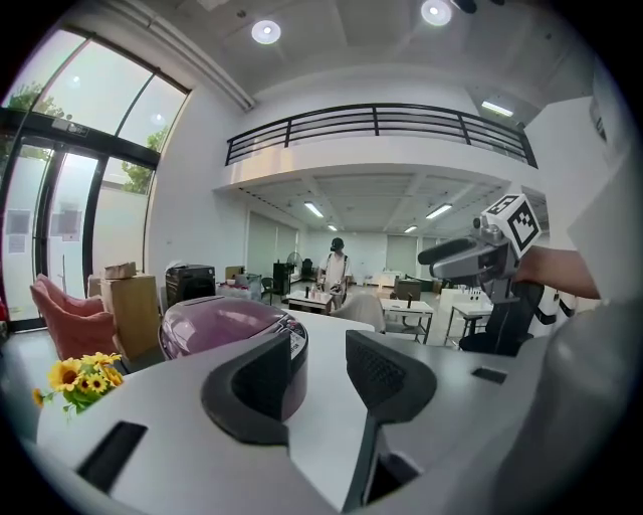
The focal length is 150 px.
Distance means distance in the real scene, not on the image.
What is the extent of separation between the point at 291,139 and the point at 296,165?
0.756 meters

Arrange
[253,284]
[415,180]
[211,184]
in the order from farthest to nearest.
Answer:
1. [253,284]
2. [211,184]
3. [415,180]

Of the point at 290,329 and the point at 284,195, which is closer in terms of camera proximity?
the point at 290,329

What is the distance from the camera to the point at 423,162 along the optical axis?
157.0cm

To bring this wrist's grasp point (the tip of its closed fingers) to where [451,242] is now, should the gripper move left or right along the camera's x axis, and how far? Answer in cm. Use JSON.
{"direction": "right", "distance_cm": 22.4}

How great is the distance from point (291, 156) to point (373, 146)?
1.228 metres

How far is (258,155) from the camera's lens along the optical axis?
2284mm

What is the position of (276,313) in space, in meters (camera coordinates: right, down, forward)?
(-0.094, 0.129, 0.337)

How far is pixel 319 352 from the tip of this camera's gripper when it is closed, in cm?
50.5

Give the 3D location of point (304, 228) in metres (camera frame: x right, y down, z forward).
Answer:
(-0.435, -1.056, 5.391)

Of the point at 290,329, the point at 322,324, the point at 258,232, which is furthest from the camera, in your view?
the point at 258,232

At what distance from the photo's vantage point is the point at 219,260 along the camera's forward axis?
3070 millimetres

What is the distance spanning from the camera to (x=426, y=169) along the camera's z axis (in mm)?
1659

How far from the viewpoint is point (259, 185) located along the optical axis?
3.203 m

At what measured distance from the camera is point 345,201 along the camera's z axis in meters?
3.910

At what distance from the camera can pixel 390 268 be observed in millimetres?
4723

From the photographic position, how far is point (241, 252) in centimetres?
376.2

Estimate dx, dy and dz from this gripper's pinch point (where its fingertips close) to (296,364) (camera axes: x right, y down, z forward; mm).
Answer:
(-41, 122, 109)

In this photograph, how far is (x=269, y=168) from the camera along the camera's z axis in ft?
7.332

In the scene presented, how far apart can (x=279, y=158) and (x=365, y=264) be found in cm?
397.0

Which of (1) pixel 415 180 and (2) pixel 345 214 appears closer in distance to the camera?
(1) pixel 415 180

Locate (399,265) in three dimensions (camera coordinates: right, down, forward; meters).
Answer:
(2.712, 0.229, 4.632)

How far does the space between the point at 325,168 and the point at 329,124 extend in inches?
38.61

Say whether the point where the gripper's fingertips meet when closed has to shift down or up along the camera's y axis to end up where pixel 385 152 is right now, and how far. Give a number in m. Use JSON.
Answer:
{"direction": "up", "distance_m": 1.487}

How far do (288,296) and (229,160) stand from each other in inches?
125.04

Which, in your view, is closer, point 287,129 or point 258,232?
point 287,129

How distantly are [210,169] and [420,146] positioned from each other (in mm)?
3752
